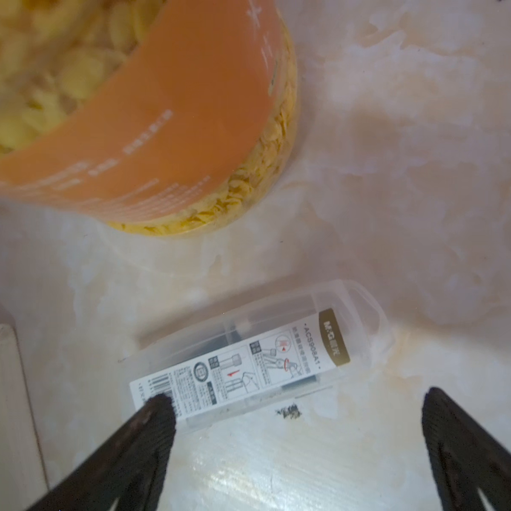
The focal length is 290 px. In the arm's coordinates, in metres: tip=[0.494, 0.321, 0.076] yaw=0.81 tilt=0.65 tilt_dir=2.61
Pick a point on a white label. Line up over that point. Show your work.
White label: pixel (284, 355)
Going straight down, the gripper lands at: (316, 377)
Offset right in the image ≈ -0.015 m
Offset up in the image ≈ 0.009 m
Image right, in the arm's axes = (cos(yaw), sin(yaw)) = (cos(0.81), sin(0.81)) = (0.689, 0.724)
Image up, in the arm's axes = (-sin(yaw), cos(yaw)) = (-0.724, 0.689)
Move = offset right × image right + offset up × image up = -0.015 × (0.689, 0.724) + 0.009 × (-0.724, 0.689) = (-0.017, -0.005) m
Target = tip + move = (0.494, 0.321) + (-0.017, -0.005) = (0.477, 0.316) m
Length of the move = √((-0.017)² + (-0.005)²) = 0.018 m
Lined up to begin with (within 0.02 m)? 0.018 < 0.02, so yes
